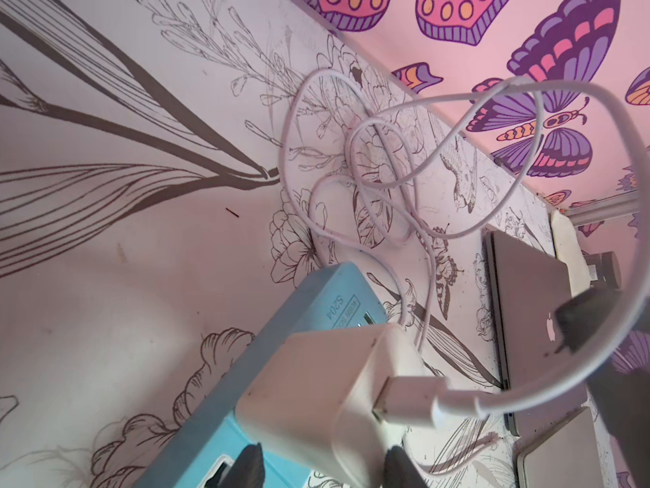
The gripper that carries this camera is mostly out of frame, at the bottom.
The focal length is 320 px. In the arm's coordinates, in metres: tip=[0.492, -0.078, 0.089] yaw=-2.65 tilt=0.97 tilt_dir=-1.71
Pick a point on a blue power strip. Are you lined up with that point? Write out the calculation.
Blue power strip: pixel (334, 300)
Going straight down, the gripper lands at: (324, 464)
Offset right in the picture ≈ 0.044 m
Offset up in the picture ≈ 0.059 m
Picture right, in the arm's axes = (cos(yaw), sin(yaw)) = (cos(-2.65), sin(-2.65)) = (-0.882, -0.472)
Picture up, in the arm's axes = (-sin(yaw), cos(yaw)) = (0.472, -0.882)
Move = offset right × picture right + offset up × picture up = 0.044 × (-0.882, -0.472) + 0.059 × (0.472, -0.882) = (-0.011, -0.073) m
Target = tip + move = (0.492, -0.078) + (-0.011, -0.073) = (0.481, -0.151) m
Length of the move = √((-0.011)² + (-0.073)²) = 0.074 m
Lined up (within 0.02 m)? 0.074 ≥ 0.02, so no
